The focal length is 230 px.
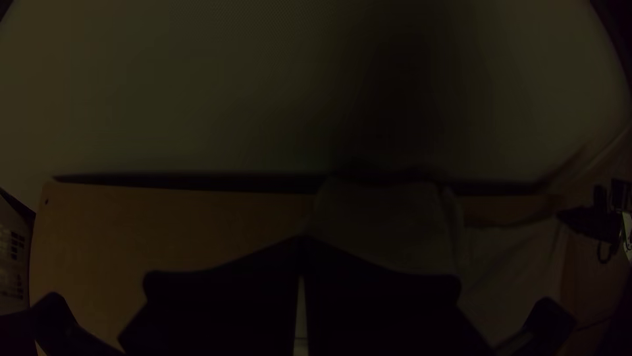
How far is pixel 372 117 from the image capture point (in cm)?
17.9

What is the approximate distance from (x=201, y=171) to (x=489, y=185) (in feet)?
1.39

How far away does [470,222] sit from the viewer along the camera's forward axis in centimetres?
23.3

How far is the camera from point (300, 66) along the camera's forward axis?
0.14 metres

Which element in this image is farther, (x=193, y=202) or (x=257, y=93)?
(x=193, y=202)

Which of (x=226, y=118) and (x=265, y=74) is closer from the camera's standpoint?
(x=265, y=74)

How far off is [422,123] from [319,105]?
101mm

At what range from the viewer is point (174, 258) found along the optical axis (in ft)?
0.57

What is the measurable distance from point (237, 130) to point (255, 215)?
3.10 inches

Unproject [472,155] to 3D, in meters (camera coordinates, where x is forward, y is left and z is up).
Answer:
(0.229, -0.217, 0.032)

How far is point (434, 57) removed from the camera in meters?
0.13

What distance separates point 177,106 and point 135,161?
0.321 feet

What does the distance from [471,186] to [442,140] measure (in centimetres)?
13.7

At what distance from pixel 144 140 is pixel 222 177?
0.299 ft

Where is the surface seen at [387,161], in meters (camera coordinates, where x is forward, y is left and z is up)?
(0.230, -0.091, 0.020)

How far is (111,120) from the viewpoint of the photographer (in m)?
0.15

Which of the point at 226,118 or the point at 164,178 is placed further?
the point at 164,178

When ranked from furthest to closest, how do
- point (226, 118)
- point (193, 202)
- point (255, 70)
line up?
point (193, 202), point (226, 118), point (255, 70)

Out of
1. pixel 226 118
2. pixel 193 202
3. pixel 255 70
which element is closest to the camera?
pixel 255 70

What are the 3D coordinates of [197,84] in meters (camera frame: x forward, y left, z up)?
(0.141, 0.075, 0.069)

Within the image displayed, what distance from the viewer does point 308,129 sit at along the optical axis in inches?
7.34

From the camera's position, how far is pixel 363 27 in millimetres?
114

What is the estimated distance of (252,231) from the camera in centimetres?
19.9
